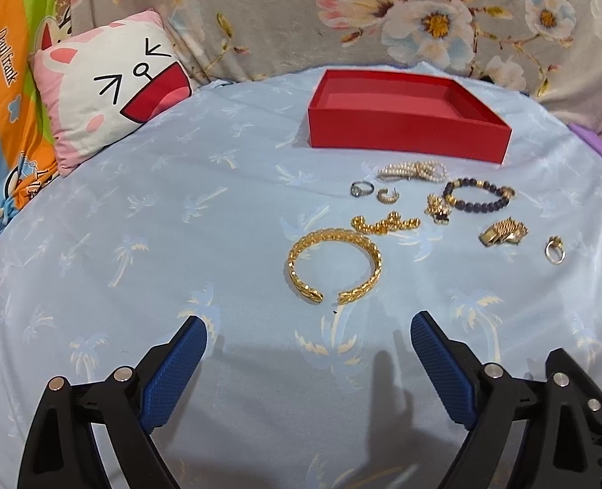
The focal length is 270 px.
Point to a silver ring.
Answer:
[362, 189]

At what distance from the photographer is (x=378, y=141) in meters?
0.278

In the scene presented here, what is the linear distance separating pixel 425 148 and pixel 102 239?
0.357 meters

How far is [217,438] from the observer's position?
0.341 feet

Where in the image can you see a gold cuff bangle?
(335, 265)

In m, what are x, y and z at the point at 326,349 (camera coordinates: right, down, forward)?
(0.013, 0.056, 0.136)

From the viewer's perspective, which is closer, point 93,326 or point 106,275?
point 93,326

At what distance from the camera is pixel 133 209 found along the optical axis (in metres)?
0.246

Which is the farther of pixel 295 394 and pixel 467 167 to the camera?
pixel 467 167

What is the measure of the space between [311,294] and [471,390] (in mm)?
109

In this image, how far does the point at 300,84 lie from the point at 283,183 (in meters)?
0.350

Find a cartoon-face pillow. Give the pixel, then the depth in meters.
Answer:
(116, 84), 0.377 meters

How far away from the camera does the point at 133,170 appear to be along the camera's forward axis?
315mm

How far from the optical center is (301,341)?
0.141m

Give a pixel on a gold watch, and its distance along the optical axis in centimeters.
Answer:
[503, 232], 17.1 centimeters

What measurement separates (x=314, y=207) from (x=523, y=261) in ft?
0.581

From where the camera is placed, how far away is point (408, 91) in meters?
0.419

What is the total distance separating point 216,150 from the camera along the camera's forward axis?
1.061 ft

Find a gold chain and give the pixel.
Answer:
(386, 223)

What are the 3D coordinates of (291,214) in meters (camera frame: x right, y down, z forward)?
(-0.007, -0.024, 0.215)

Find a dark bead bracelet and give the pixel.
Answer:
(479, 195)

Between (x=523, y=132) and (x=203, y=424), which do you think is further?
(x=523, y=132)

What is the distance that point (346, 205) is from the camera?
8.59 inches
